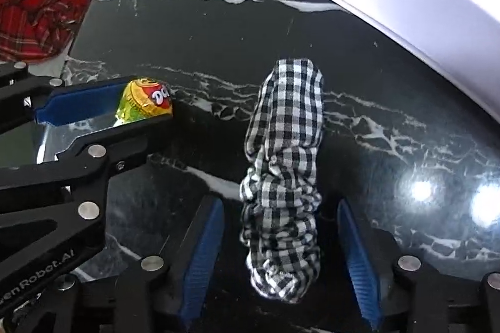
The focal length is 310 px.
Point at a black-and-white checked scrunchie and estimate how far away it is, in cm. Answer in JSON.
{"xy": [280, 196], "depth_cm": 10.2}
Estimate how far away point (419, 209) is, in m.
0.12
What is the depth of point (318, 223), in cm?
12.7
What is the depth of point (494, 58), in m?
0.09
